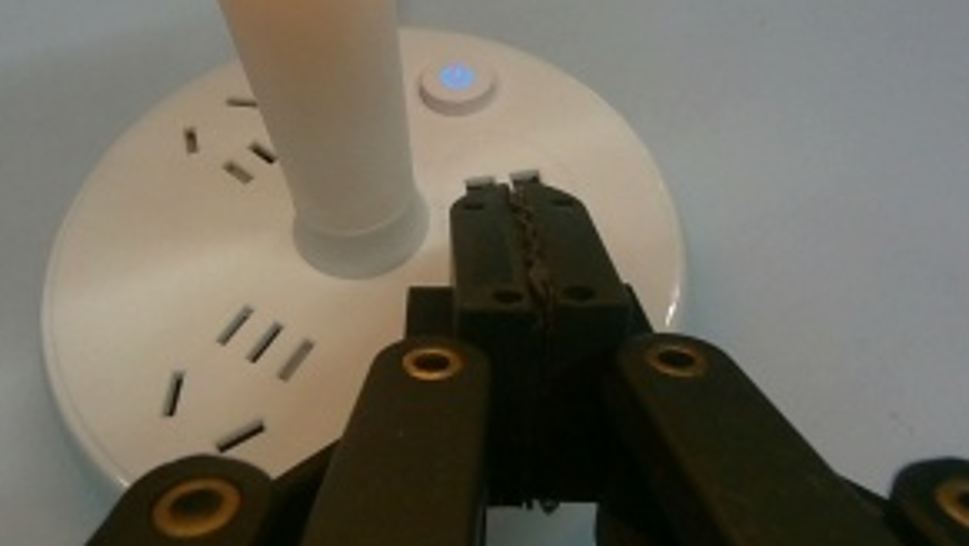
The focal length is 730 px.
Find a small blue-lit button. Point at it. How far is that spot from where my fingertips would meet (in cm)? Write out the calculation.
Where the fingertips would meet: at (504, 271), depth ~ 11.4 cm
Small blue-lit button: at (454, 81), depth ~ 15.0 cm
Ahead = object depth - fingertip depth = 15.0 - 11.4 = 3.6 cm
Right of the fingertips ~ -0.7 cm
Down from the fingertips ~ -3.7 cm
Total distance = sqrt(ahead**2 + right**2 + down**2) = sqrt(3.6**2 + (-0.7)**2 + (-3.7)**2) = 5.2 cm
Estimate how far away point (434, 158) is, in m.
0.140
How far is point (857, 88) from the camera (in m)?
0.189
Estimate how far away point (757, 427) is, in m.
0.064
